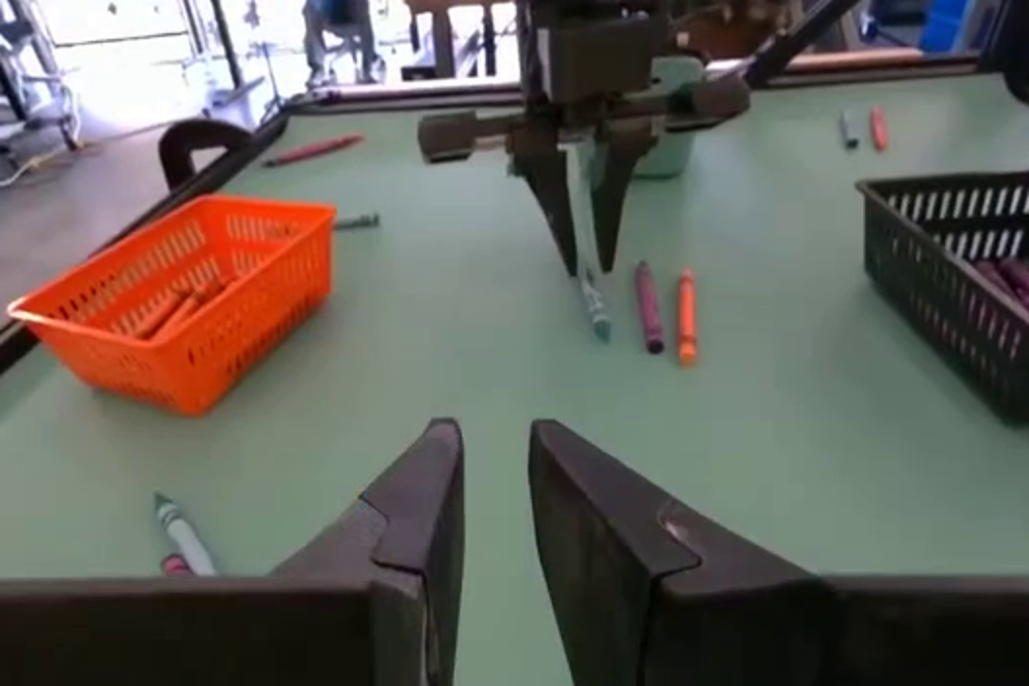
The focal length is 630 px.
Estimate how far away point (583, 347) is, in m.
0.361
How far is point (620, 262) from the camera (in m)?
0.437
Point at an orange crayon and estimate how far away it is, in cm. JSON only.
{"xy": [688, 343], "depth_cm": 33.9}
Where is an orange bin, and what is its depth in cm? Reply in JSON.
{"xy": [246, 244], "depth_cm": 44.8}
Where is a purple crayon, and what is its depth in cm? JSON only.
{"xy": [646, 285], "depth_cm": 39.2}
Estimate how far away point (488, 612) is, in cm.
23.4
